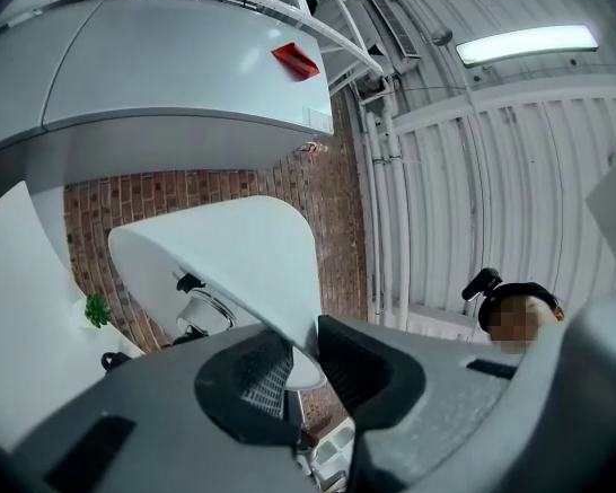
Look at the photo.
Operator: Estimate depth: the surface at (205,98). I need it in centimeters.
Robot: Maybe 28.5 cm.
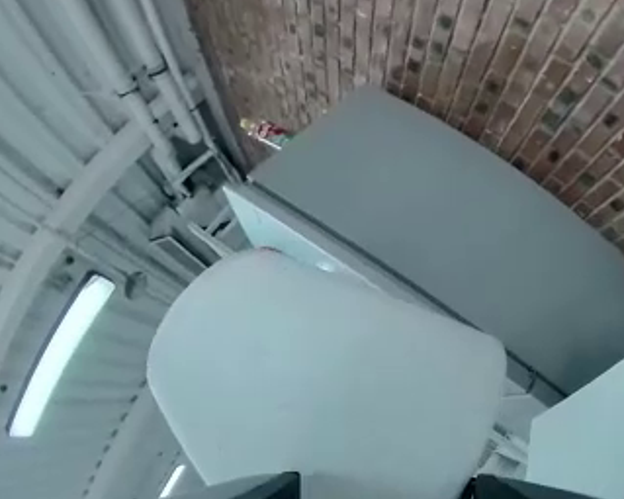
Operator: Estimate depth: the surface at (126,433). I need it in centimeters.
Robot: Maybe 288.0 cm.
